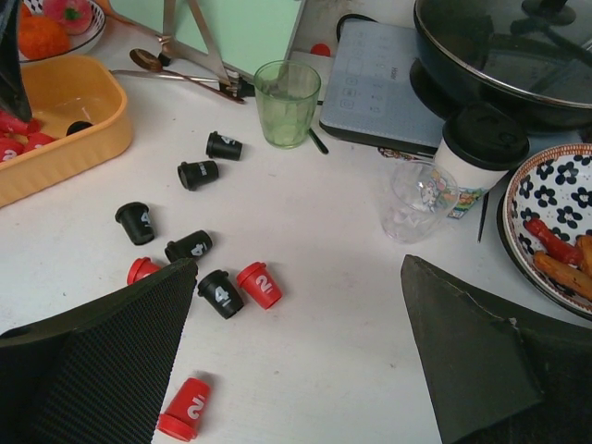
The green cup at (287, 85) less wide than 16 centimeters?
yep
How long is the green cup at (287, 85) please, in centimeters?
11.1 centimeters
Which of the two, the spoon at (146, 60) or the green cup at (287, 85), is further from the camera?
the spoon
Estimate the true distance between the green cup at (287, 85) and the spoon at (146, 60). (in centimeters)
24.9 centimeters
